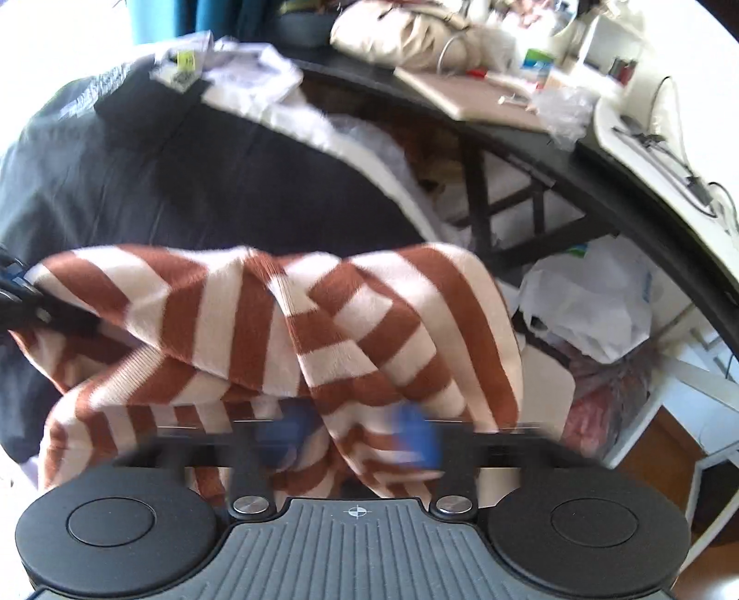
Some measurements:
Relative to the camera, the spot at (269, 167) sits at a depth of 233 millimeters.
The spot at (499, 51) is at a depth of 467 millimeters.
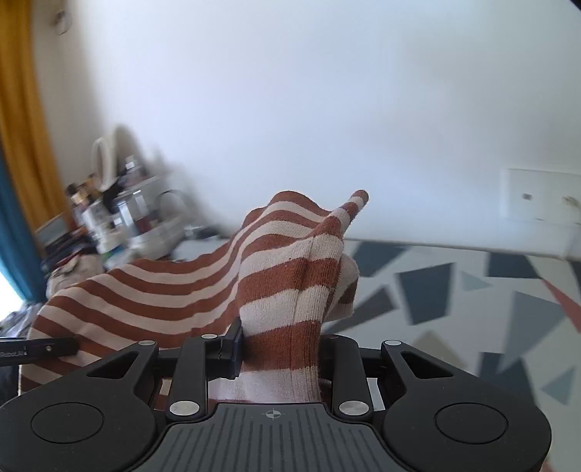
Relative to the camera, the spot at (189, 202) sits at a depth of 887 millimeters.
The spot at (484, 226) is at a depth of 438 millimeters.
